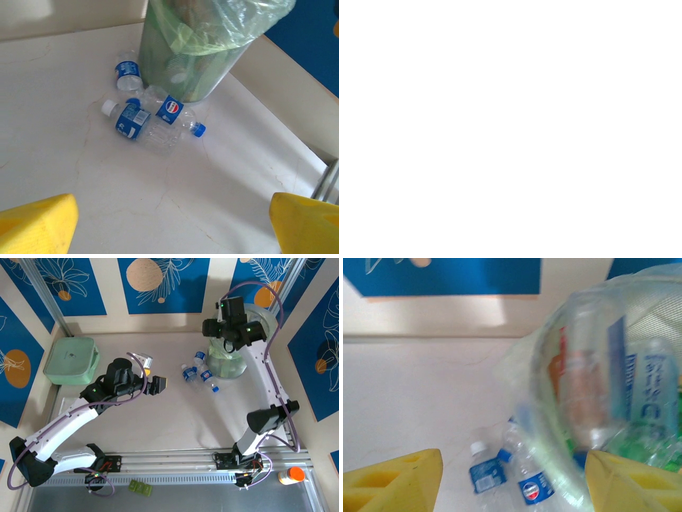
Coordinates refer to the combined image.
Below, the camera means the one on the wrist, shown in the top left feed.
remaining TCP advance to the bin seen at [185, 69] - 0.361 metres.
